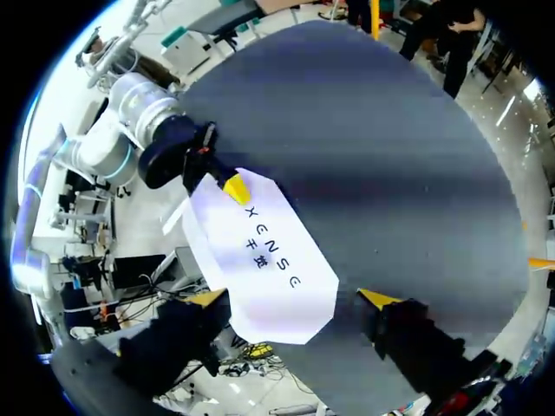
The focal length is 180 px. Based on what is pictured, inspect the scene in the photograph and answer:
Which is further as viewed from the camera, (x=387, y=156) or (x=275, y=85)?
(x=275, y=85)

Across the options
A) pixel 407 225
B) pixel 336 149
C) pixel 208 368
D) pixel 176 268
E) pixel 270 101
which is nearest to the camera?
pixel 407 225

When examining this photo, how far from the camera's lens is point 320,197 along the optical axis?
1.012 feet

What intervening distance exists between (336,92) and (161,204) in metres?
1.808

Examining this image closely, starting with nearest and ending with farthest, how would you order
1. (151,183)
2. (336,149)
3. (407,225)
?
(151,183) < (407,225) < (336,149)

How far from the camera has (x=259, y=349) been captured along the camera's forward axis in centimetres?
106.6

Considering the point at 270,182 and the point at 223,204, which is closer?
the point at 223,204

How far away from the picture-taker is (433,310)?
236 mm

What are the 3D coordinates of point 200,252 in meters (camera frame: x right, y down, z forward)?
(-0.112, 0.038, 0.206)

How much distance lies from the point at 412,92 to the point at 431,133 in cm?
11.8

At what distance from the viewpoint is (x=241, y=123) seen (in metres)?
0.365

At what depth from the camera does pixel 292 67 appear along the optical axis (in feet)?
1.134

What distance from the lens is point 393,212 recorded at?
27.4 centimetres

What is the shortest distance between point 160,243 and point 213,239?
172.3cm

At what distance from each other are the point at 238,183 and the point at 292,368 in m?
0.382

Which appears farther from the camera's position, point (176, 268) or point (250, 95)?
point (176, 268)

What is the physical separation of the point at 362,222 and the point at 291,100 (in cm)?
29.9

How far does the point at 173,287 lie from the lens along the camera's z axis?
3.141ft

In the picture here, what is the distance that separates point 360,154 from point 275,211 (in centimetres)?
18.3

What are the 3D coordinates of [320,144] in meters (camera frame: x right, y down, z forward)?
(0.057, -0.146, 0.314)

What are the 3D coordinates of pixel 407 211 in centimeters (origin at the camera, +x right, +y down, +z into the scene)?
(20.2, -1.8, 26.7)

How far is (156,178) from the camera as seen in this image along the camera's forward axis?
0.193 meters

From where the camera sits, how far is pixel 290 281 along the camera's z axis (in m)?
0.221
